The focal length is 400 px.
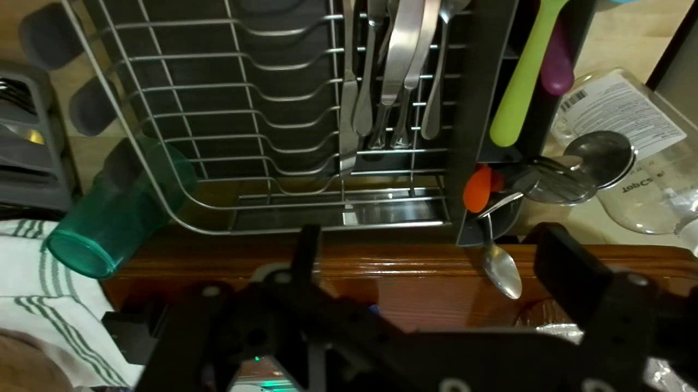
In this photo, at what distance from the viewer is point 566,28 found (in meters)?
0.28

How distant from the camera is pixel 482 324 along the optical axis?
53.2cm

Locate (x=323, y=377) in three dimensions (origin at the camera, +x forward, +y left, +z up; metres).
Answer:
(0.099, 0.007, -0.045)

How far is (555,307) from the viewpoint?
477 millimetres

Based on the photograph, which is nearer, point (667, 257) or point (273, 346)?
point (273, 346)

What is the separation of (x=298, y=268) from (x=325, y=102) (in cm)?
31.0

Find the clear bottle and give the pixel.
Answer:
[649,180]

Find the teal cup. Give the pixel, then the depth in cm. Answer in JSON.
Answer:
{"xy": [109, 223], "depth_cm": 38.0}

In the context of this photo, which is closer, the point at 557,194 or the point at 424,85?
the point at 557,194

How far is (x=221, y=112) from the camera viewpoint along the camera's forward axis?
419 mm

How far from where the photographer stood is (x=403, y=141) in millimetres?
454

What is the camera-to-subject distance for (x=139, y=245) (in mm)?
409

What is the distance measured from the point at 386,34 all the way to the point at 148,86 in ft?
0.78

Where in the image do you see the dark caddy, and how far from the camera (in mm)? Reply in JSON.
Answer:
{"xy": [479, 109], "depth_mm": 332}

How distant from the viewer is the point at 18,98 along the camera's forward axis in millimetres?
419

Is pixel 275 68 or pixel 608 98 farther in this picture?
pixel 608 98

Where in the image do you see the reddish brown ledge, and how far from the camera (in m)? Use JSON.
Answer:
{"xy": [430, 299], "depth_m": 0.487}

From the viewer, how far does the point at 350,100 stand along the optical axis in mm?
411

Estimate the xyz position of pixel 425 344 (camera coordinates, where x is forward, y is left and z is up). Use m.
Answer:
(0.081, -0.015, -0.030)

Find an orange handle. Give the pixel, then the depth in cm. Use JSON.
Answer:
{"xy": [477, 188], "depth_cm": 32.2}

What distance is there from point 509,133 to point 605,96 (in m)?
0.19

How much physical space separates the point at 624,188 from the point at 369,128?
25.4 centimetres

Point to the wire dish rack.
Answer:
[289, 99]
